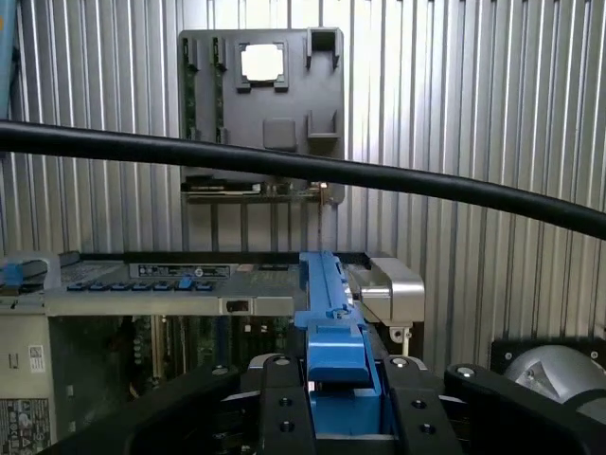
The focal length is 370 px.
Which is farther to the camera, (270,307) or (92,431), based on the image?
(270,307)

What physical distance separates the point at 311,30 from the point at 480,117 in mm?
244

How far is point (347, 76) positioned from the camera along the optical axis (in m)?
0.476

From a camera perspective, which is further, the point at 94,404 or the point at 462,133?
the point at 462,133

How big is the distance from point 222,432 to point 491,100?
0.519m

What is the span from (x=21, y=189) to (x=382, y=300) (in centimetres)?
48.2

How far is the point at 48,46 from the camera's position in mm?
465

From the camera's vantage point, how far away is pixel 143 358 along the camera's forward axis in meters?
0.491

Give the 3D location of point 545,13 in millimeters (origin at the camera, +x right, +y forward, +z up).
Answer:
(313, 475, 280)

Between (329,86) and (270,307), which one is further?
(329,86)

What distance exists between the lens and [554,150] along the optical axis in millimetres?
491

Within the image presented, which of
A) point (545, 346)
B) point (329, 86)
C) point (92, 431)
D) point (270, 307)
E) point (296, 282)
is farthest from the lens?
point (545, 346)

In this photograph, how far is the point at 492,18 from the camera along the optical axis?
0.474 metres

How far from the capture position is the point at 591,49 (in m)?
0.480

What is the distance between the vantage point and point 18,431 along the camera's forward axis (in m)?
0.346

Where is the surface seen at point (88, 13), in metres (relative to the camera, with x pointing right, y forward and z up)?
(-0.268, 0.462, 0.273)

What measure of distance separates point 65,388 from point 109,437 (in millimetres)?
363

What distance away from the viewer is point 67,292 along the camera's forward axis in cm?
34.4

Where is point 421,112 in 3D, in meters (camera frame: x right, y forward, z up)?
(0.155, 0.482, 0.155)

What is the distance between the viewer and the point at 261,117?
1.559 feet

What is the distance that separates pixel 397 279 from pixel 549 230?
0.299 metres

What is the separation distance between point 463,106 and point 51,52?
532mm

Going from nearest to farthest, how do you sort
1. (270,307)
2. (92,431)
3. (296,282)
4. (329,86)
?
(92,431) → (270,307) → (296,282) → (329,86)
